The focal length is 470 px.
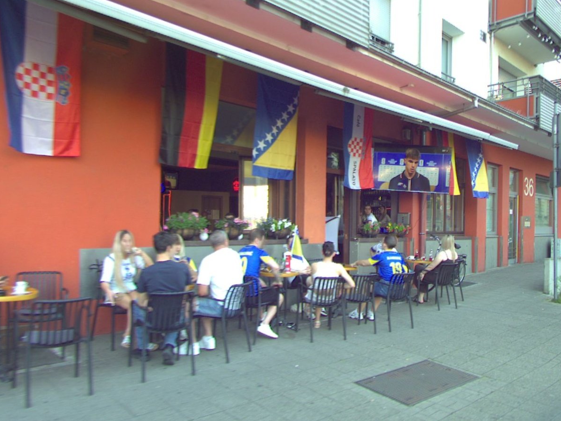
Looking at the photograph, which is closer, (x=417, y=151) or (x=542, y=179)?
(x=417, y=151)

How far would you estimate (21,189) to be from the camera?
211 inches

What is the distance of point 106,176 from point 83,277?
1218 mm

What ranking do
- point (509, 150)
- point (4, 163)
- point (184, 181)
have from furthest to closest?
point (184, 181)
point (509, 150)
point (4, 163)

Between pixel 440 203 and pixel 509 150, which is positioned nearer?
pixel 440 203

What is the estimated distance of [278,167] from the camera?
736 centimetres

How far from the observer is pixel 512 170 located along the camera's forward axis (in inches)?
571

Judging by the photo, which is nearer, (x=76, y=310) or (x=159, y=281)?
(x=159, y=281)

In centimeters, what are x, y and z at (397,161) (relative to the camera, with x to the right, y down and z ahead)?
(248, -99, 984)

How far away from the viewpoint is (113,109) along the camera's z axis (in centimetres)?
597

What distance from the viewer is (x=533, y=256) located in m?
15.2

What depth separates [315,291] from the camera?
19.7 ft

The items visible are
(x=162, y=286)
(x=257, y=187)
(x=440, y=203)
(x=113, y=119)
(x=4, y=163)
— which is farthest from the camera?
(x=440, y=203)

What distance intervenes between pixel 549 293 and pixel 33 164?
9.60 m

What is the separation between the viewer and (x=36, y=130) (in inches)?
209

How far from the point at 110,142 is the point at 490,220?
37.2 feet

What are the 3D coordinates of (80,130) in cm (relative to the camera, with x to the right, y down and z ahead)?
(-237, -91, 572)

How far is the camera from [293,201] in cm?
843

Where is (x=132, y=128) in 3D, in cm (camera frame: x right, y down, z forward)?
(-189, -100, 612)

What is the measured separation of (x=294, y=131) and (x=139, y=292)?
403 centimetres

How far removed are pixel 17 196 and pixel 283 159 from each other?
12.0 ft

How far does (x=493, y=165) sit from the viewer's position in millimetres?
13784

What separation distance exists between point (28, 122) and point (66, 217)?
106cm
